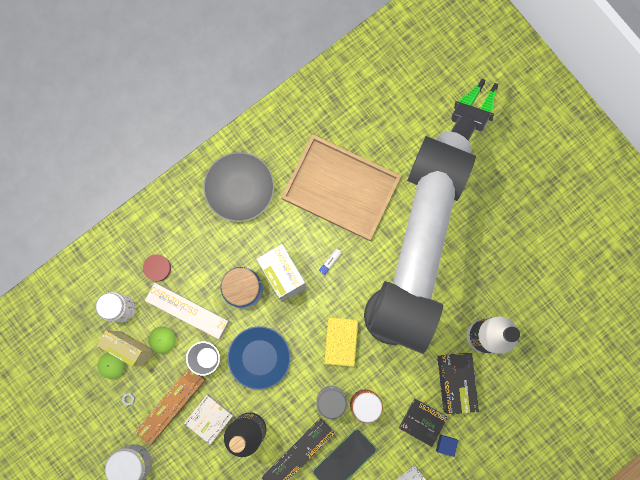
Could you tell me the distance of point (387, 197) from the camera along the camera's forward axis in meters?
1.993

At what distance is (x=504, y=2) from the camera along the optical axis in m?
2.073

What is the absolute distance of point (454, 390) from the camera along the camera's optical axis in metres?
1.884

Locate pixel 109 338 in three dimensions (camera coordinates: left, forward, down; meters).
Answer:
(0.444, 1.825, 0.208)

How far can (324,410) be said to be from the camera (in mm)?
1821

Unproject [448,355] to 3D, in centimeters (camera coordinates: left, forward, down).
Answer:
(-28.1, 189.4, 25.3)

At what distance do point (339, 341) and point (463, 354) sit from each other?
0.901 ft

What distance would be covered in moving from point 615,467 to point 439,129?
0.865 metres

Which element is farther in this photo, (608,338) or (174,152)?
(174,152)

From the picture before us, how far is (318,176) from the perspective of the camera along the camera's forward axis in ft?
6.625

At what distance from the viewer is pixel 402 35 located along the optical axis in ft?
6.770

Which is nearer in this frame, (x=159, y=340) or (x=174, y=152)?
(x=159, y=340)

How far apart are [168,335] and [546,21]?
1.117 m

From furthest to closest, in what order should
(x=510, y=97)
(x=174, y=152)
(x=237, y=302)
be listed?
(x=174, y=152), (x=510, y=97), (x=237, y=302)

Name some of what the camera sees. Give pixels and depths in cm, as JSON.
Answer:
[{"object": "box", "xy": [300, 452], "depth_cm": 190.9}, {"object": "tray", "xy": [341, 187], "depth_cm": 201.6}]

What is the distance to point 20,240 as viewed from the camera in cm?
271.5

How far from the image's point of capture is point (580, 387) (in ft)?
6.444

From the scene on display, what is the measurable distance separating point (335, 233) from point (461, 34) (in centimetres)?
56.5
